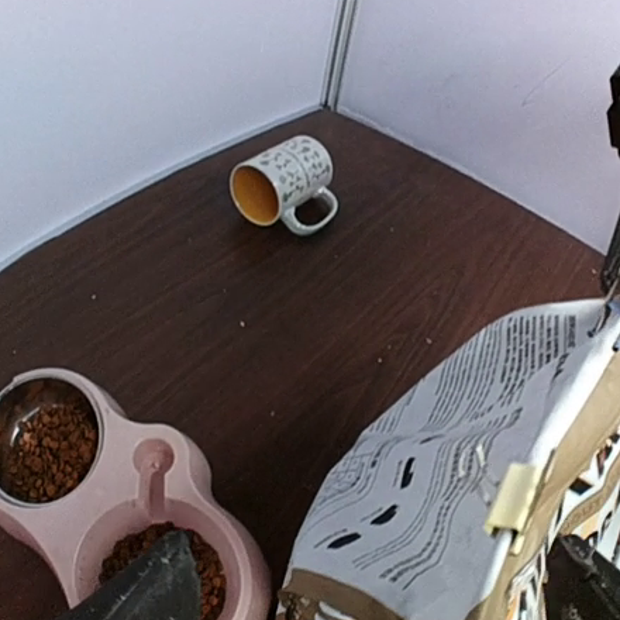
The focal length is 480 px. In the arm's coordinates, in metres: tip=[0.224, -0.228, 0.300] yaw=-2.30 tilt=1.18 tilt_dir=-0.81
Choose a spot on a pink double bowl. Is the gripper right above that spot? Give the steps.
Pink double bowl: pixel (147, 478)
Where the gripper would land: (332, 614)
Error right in the picture: about -0.131 m
Error up in the picture: about 0.107 m
Picture right, in the arm's axes = (cos(yaw), sin(yaw)) = (cos(-2.30), sin(-2.30)) = (-0.666, -0.746)
Picture up, in the arm's axes = (-sin(yaw), cos(yaw)) = (0.746, -0.666)
Move = error right * picture right + error up * picture up = -0.131 * (-0.666, -0.746) + 0.107 * (0.746, -0.666) = (0.167, 0.026) m
New position = tip + move = (0.224, -0.228) + (0.167, 0.026) = (0.391, -0.202) m
Distance to move = sqrt(0.167^2 + 0.026^2) = 0.169 m
Lined up (within 0.02 m)? 0.169 >= 0.02, so no
